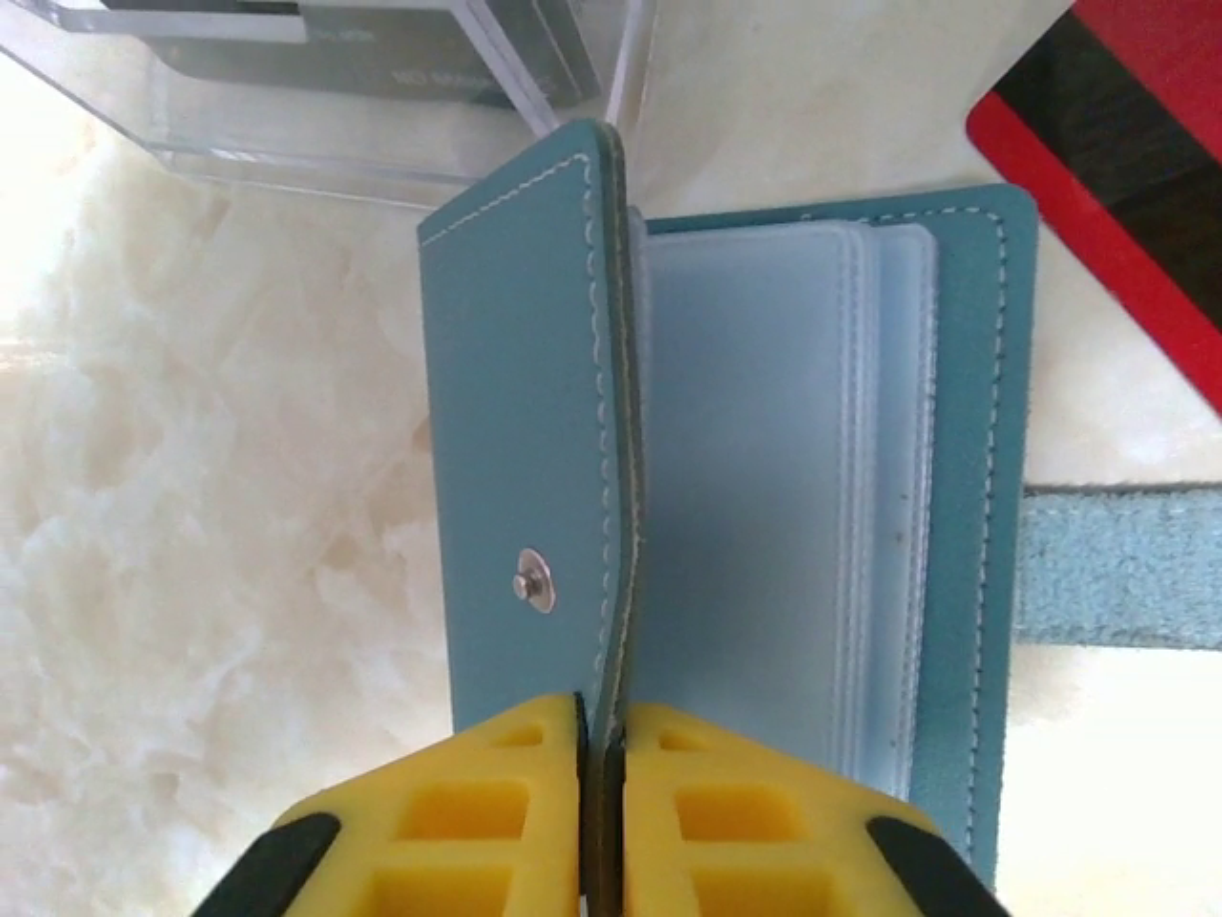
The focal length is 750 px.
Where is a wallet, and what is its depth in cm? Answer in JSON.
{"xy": [739, 425], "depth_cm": 10.6}
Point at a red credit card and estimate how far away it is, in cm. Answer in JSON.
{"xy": [1100, 123], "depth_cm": 9.2}
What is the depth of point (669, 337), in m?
0.109
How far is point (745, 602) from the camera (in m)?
0.108
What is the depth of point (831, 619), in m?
0.103
